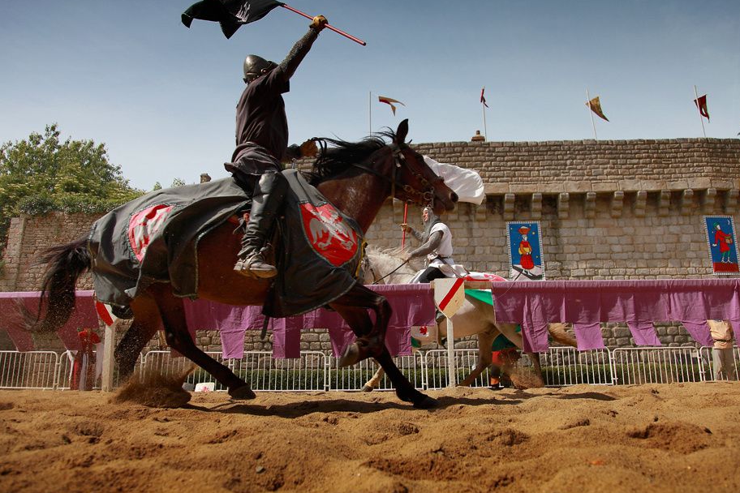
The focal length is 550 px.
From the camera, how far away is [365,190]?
5.00 m

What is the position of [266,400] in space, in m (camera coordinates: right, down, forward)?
(-0.97, 1.45, 5.17)

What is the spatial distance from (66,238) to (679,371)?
776 inches

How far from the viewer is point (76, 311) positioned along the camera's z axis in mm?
9539

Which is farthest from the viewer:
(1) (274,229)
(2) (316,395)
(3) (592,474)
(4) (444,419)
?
(2) (316,395)

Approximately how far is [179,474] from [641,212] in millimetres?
18990

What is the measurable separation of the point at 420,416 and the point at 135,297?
2.60m

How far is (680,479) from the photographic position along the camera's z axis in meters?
2.05

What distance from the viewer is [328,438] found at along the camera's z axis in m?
2.81

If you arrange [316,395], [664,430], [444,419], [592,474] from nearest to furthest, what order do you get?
[592,474] → [664,430] → [444,419] → [316,395]

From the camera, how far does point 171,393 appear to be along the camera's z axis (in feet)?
14.0

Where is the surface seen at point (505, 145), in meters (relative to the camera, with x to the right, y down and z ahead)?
(4.64, -3.47, 18.64)

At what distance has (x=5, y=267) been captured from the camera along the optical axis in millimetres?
19461

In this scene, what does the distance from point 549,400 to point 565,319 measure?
486 centimetres

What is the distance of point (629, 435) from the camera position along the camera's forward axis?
2.75m

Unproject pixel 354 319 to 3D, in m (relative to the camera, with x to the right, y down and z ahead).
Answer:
(-0.12, 0.60, 4.50)

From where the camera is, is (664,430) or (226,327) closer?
(664,430)

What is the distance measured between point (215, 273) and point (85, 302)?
6.06 meters

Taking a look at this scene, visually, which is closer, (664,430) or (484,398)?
(664,430)

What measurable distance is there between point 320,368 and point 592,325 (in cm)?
729

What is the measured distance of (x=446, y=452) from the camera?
2.58 meters

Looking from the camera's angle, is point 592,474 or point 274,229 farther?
point 274,229

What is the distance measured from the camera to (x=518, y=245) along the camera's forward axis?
18126mm
